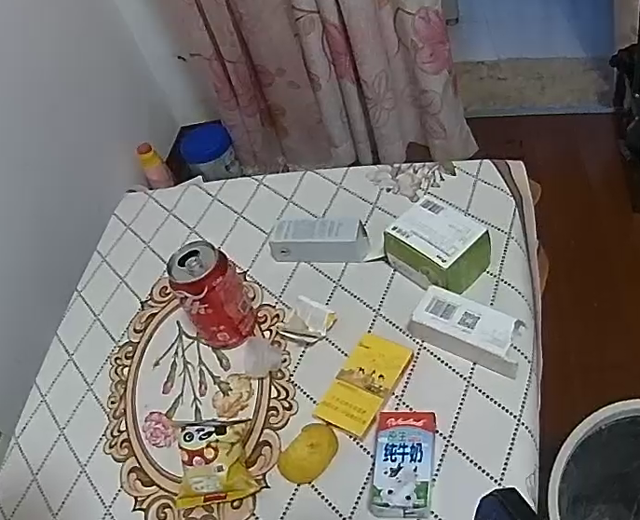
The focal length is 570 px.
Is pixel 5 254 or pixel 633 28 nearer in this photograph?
pixel 5 254

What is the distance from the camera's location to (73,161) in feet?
3.812

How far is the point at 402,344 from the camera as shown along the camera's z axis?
56.7cm

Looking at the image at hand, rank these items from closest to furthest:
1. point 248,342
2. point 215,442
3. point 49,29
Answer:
point 215,442 → point 248,342 → point 49,29

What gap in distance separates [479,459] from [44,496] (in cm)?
45.0

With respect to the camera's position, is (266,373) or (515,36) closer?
(266,373)

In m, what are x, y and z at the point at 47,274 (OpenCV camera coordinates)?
(-0.540, 0.021, 1.060)

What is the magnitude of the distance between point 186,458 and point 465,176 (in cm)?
46.8

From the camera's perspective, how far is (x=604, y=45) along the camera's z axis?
5.463ft

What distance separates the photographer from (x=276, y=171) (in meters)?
1.429

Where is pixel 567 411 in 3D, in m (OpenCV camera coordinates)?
(0.441, 0.249, 0.918)

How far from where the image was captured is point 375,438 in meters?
0.504

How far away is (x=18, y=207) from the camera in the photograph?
989 mm

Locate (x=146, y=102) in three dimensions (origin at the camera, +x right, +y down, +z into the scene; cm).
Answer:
(-45.4, -43.6, 146.9)

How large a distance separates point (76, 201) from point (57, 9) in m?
0.452

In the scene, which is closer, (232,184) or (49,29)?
(232,184)

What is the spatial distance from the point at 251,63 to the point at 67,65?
411 millimetres

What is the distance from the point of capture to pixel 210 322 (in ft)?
1.896

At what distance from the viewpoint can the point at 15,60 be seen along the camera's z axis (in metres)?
0.987

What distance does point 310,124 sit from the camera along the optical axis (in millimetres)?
1328

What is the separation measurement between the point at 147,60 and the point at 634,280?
1326 millimetres

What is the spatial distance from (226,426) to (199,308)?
0.393 feet

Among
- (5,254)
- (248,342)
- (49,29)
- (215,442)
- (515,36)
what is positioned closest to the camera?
(215,442)
